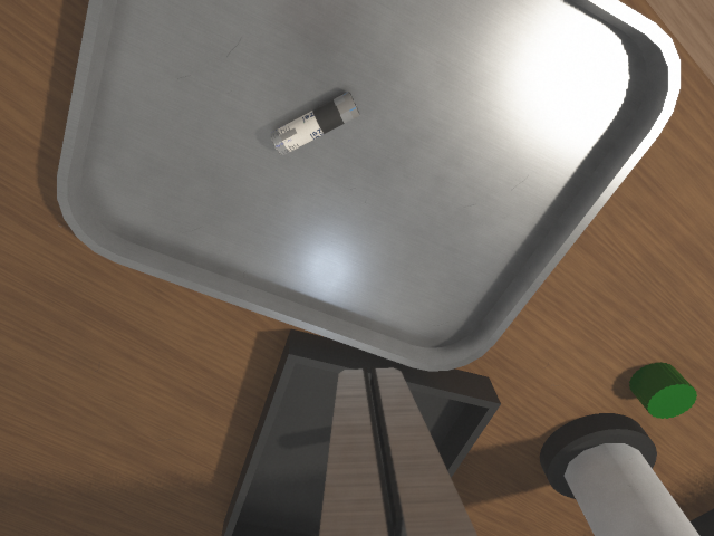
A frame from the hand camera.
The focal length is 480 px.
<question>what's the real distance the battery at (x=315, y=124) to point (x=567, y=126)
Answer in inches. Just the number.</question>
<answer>5.8</answer>
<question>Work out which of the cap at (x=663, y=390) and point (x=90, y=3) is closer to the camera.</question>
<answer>point (x=90, y=3)</answer>
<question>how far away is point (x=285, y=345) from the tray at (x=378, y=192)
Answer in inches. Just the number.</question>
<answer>5.4</answer>
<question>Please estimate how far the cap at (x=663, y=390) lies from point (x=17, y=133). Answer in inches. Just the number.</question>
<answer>18.5</answer>
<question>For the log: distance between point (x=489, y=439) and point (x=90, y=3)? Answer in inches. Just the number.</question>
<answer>16.4</answer>
